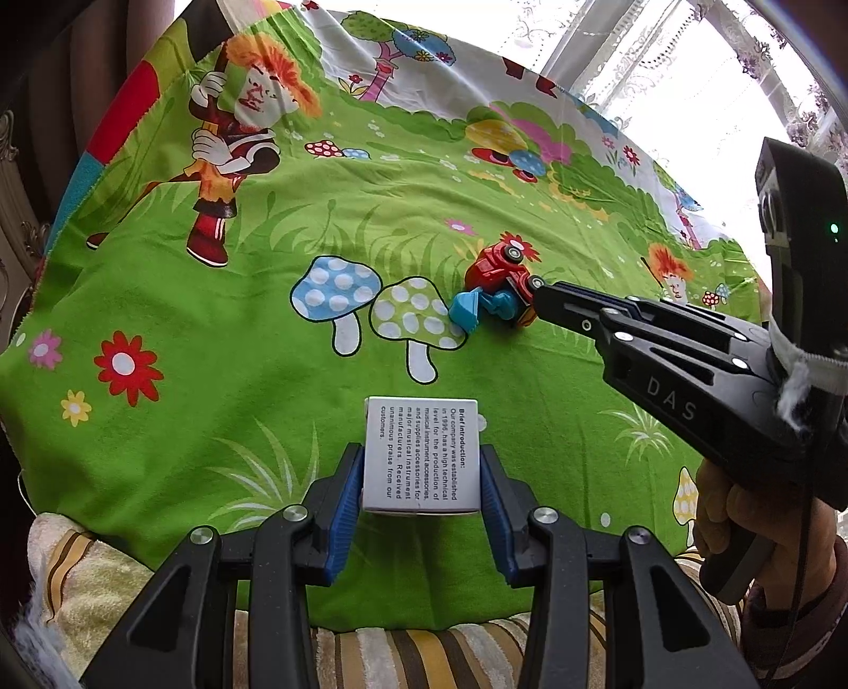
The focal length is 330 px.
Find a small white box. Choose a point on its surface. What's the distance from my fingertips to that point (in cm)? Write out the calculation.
Where the fingertips would meet: pixel (417, 451), depth ≈ 13.1 cm
Small white box: pixel (422, 443), depth ≈ 10.8 cm
Forward = object depth − fingertip depth = 10.8 − 13.1 = -2.3 cm
Right of the fingertips ≈ 0.2 cm
Down from the fingertips ≈ -0.9 cm
Distance = √(forward² + right² + down²) = √((-2.3)² + 0.2² + (-0.9)²) = 2.5 cm
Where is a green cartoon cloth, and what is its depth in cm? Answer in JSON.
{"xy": [319, 175], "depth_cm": 21.2}
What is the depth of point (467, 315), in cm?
18.1
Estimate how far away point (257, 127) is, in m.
0.194
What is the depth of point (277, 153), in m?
0.213
